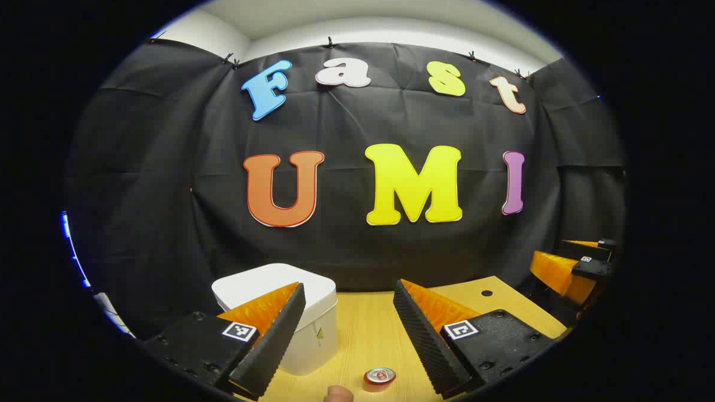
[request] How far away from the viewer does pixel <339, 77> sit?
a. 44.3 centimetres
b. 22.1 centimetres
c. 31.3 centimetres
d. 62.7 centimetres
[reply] d
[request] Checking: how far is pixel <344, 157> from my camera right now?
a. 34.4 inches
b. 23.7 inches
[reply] b
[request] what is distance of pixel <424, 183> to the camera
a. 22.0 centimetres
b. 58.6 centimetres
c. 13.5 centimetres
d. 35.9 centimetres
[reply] b
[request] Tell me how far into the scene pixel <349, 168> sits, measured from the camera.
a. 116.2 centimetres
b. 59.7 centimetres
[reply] b
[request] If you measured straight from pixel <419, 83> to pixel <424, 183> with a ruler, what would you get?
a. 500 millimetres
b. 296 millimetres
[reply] a
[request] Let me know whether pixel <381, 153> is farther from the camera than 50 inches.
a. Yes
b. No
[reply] b
